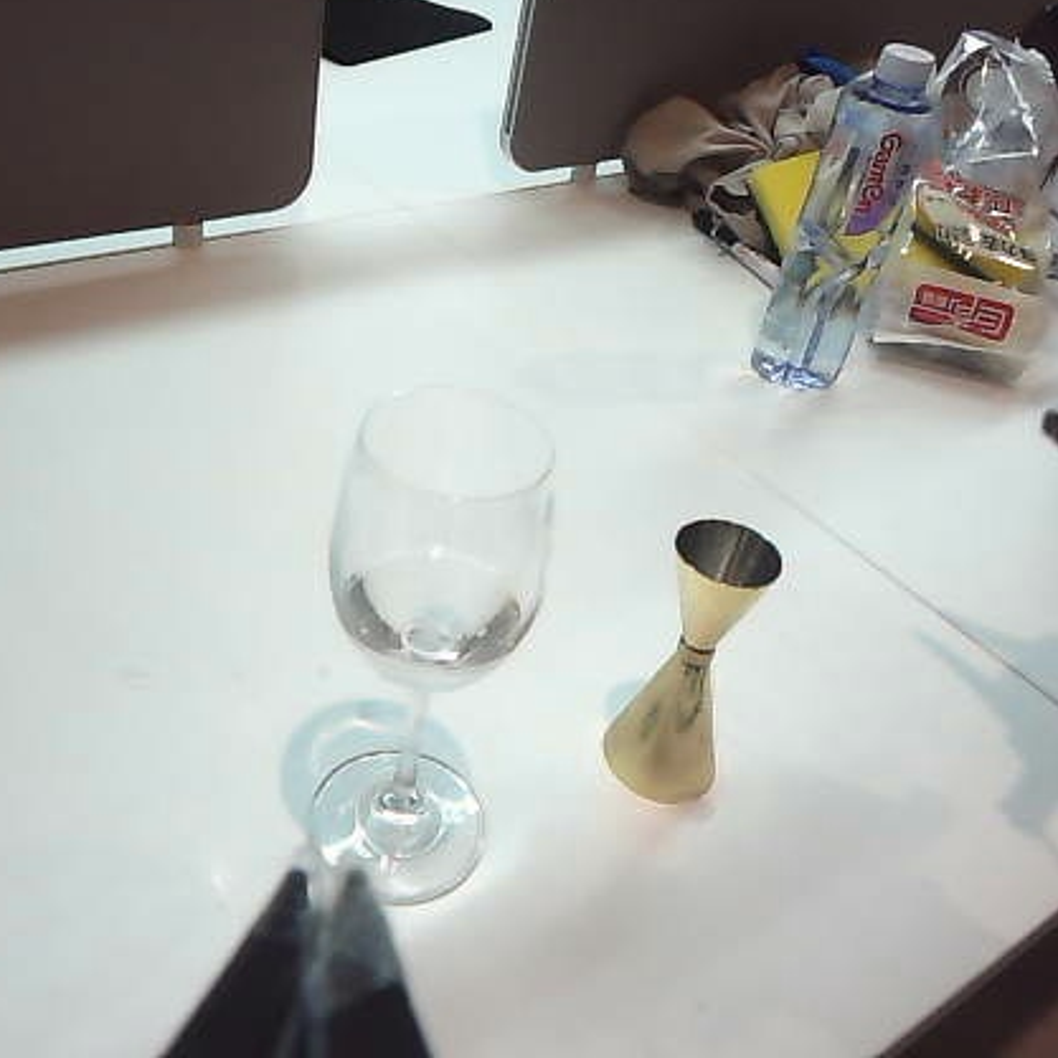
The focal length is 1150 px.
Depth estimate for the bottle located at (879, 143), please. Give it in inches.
The bottle located at (879, 143) sits about 28.5 in away.

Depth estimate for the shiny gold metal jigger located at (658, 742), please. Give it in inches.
The shiny gold metal jigger located at (658, 742) sits about 20.3 in away.

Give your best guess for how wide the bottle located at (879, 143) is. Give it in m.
0.057 m or so.

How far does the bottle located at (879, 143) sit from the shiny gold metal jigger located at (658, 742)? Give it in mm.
Around 423 mm, point to point.

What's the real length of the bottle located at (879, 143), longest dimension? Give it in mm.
Best guess, 239 mm.

